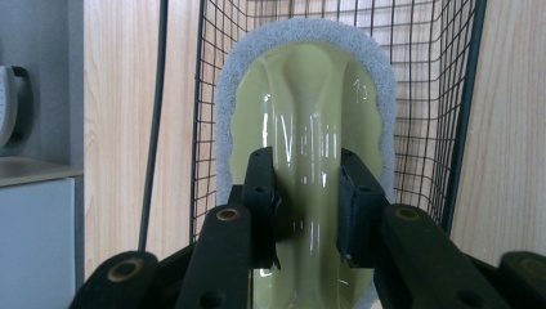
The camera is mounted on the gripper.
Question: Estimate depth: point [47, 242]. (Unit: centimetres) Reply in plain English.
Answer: Point [47, 242] sits 113.0 cm from the camera.

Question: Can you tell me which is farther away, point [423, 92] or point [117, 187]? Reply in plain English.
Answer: Comparing point [423, 92] with point [117, 187], the object at greater depth is point [117, 187].

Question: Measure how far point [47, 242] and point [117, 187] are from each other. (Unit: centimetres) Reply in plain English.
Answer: Measured point to point, point [47, 242] and point [117, 187] are 113.3 cm apart.

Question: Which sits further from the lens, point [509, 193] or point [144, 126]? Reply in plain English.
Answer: Between point [144, 126] and point [509, 193], the object deeper in the scene is point [144, 126].

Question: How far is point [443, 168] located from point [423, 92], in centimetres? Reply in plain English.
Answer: The Euclidean distance from point [443, 168] to point [423, 92] measures 5.4 cm.

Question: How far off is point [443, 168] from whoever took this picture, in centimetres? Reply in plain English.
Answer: Point [443, 168] sits 19.2 cm from the camera.

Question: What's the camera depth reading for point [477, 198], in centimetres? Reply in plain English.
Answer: The camera is separated from point [477, 198] by 18.9 cm.

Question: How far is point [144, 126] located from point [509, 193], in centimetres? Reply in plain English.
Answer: The real-world distance between point [144, 126] and point [509, 193] is approximately 32.5 cm.

